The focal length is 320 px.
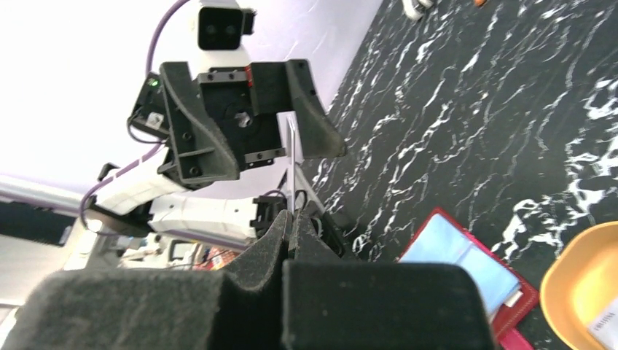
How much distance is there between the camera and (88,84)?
67.9 cm

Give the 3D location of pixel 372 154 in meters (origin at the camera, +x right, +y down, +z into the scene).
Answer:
(0.118, -0.043, 0.589)

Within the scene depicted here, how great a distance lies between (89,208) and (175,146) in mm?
345

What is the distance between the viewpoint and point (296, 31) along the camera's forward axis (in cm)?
76.9

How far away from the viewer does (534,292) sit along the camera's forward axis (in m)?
0.291

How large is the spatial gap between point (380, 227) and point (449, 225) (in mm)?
136

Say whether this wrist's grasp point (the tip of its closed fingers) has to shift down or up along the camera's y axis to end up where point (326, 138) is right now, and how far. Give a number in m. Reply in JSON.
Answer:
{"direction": "up", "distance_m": 0.052}

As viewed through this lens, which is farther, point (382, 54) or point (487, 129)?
point (382, 54)

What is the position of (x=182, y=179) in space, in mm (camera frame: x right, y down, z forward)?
(-106, 1, 264)

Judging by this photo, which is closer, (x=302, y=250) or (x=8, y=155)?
(x=302, y=250)

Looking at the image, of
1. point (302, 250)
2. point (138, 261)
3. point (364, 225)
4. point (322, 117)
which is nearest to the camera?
point (302, 250)

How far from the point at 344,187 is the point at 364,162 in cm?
6.8

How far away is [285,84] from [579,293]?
31.6 cm

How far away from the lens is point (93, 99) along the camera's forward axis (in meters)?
0.694

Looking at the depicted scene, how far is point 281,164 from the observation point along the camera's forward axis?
914 millimetres

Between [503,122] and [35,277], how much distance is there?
11.039ft

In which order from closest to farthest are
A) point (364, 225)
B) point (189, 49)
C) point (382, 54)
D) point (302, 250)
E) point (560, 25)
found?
point (302, 250)
point (560, 25)
point (364, 225)
point (382, 54)
point (189, 49)

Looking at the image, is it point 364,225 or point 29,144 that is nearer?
point 364,225

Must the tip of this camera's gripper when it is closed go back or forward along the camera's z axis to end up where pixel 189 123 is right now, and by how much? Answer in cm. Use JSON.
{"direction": "forward", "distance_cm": 11.6}

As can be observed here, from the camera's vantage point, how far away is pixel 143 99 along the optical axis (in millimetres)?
317

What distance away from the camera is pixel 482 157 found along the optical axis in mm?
387

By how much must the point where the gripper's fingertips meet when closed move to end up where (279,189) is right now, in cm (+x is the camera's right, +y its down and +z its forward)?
(-8.0, 1.7, 78.0)

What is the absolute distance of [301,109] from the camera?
11.84 inches

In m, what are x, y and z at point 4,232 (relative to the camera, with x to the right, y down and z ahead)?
(-0.793, 0.140, 0.814)

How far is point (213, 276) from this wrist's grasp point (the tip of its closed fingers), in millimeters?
116

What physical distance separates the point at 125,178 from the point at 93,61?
36.3cm

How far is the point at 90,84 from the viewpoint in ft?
2.233
